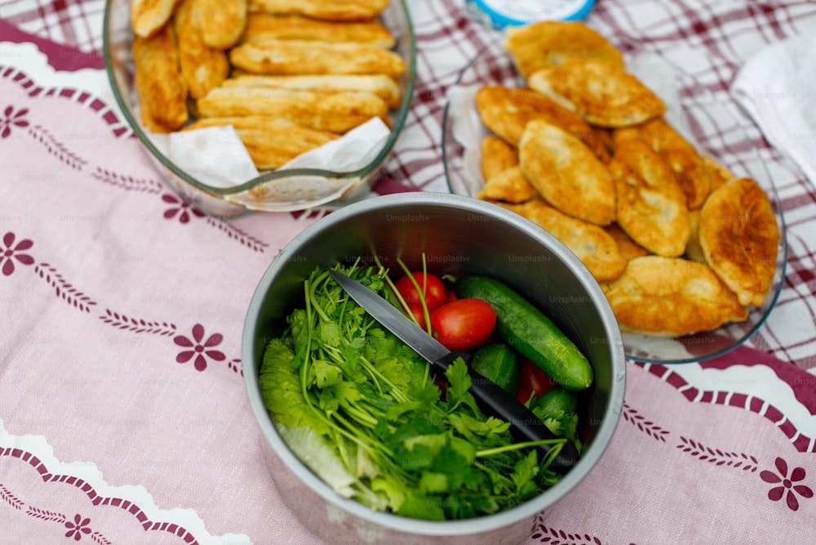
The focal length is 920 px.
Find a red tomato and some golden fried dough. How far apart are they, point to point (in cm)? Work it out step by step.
Red tomato: pixel (463, 323), depth ≈ 58.8 cm
Golden fried dough: pixel (296, 106), depth ≈ 70.6 cm
Difference in the image plane ≈ 20.0 cm
Depth difference = 70.6 − 58.8 = 11.8 cm
Distance = √(difference in the image plane² + depth difference²) = √(20.0² + 11.8²) = 23.2 cm
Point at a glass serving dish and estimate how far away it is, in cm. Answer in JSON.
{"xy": [686, 117], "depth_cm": 78.2}
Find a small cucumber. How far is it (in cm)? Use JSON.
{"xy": [531, 332], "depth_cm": 58.9}
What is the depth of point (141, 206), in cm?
70.9
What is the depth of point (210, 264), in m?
0.690
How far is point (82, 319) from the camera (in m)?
0.652
